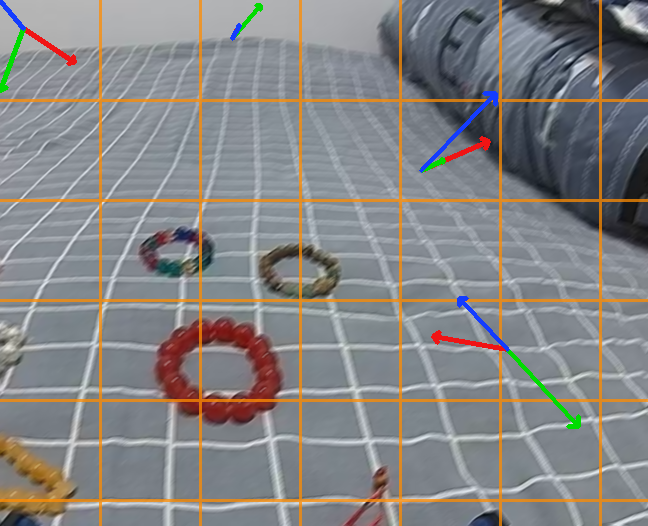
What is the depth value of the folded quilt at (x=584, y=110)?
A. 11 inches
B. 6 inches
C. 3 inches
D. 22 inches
D.
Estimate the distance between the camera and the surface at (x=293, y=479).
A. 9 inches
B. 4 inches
A.
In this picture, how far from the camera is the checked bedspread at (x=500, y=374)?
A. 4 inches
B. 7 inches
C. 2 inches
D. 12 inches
D.
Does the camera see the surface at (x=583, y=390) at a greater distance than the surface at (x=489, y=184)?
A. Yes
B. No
B.
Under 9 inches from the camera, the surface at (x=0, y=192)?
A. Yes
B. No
B.
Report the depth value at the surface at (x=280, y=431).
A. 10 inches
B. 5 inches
A.
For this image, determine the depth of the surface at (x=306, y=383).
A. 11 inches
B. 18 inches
A.
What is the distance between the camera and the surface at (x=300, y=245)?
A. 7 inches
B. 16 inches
B.
